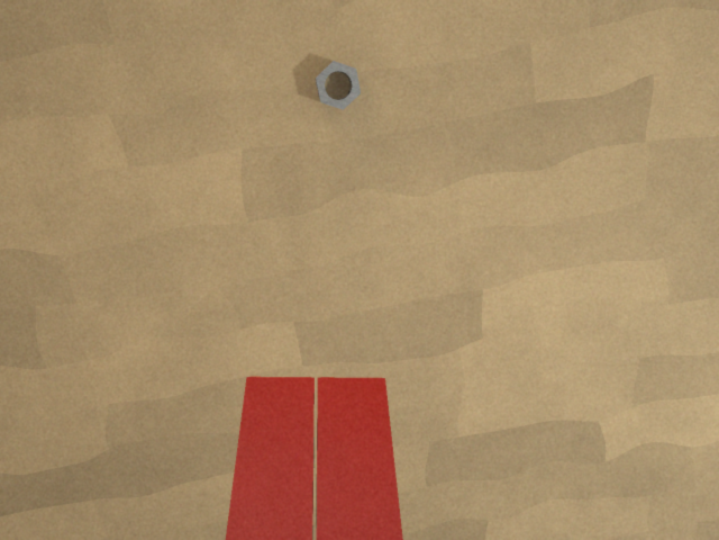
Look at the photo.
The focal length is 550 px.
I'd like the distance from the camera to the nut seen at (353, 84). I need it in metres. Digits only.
0.255

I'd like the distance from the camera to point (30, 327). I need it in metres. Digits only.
0.283

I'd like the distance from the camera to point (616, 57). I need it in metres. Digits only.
0.276

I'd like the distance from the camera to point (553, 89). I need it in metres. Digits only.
0.277

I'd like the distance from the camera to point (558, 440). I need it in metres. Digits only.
0.343

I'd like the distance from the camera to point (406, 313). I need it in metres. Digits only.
0.305

